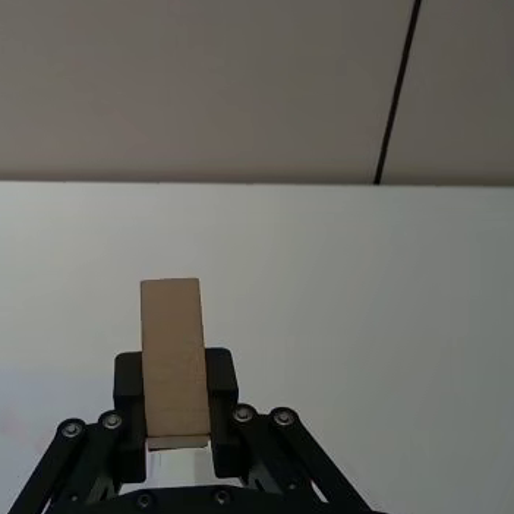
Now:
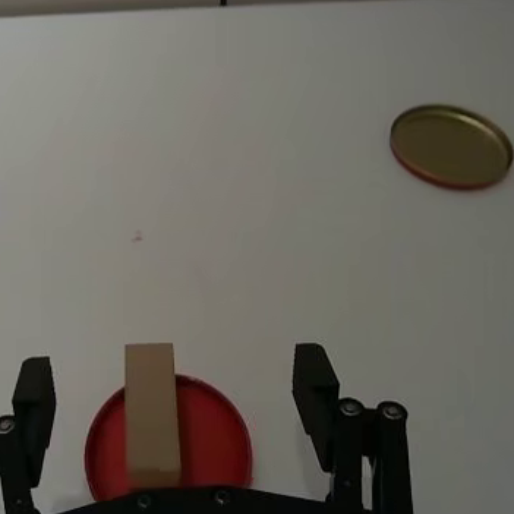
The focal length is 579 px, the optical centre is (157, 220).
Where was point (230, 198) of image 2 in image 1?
[405, 415]
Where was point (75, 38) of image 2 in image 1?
[232, 216]
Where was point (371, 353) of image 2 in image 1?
out of view
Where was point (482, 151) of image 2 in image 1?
out of view
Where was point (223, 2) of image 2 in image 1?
[372, 177]
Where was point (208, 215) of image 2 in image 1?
[383, 435]
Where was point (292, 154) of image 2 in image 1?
[466, 368]
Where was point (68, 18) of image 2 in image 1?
[223, 192]
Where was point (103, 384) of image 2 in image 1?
out of view
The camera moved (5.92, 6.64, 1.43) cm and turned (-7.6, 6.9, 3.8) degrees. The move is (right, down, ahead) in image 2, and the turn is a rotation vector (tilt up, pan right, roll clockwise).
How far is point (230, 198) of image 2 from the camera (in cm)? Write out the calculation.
In image 1: (405, 415)
Lens distortion: small
Corrected for the turn = (405, 415) rotated by (7.6, -6.9, -3.8) degrees = (329, 313)
Disparity in y = 313 - 198 = 115 px
Pixels from centre = 313 - 220 = 93 px
Depth = (focal length * move down - pixels from centre * move ahead) / disparity = (579 * 6.64 - 93 * 1.43) / 115 = (3844.56 - 132.99) / 115 = 3711.57 / 115 = 32.3 cm
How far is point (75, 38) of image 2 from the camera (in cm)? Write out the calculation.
In image 1: (232, 216)
Lens distortion: small
Corrected for the turn = (232, 216) rotated by (7.6, -6.9, -3.8) degrees = (159, 136)
Disparity in y = 136 - 38 = 98 px
Pixels from centre = 136 - 220 = -84 px
Depth = (focal length * move down - pixels from centre * move ahead) / disparity = (579 * 6.64 - (-84) * 1.43) / 98 = (3844.56 - (-120.12)) / 98 = 3964.68 / 98 = 40.5 cm
